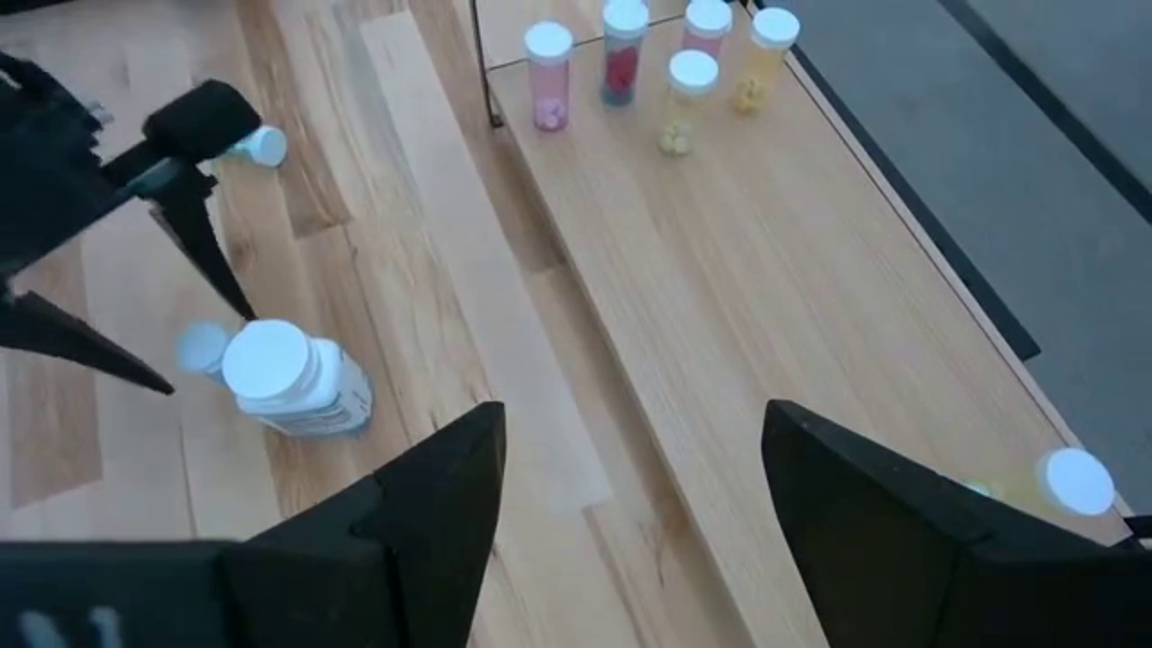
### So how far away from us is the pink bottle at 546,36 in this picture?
Somewhere near 32.2 cm.

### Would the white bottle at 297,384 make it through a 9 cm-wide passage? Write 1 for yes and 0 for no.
1

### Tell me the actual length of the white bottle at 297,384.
Approximately 8.4 cm.

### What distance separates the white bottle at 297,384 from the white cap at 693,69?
About 25.7 cm, straight-line.

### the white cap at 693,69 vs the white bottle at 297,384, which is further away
Looks like the white cap.

